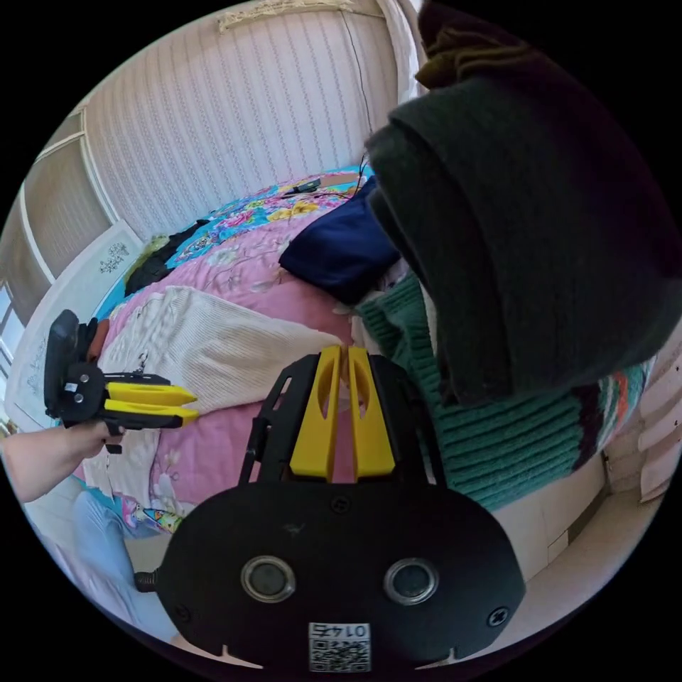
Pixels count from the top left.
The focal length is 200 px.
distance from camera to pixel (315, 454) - 0.063 m
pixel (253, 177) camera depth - 1.239 m
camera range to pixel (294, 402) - 0.081 m
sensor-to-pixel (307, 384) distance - 0.090 m
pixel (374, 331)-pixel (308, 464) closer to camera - pixel (308, 464)
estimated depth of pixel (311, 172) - 1.343 m
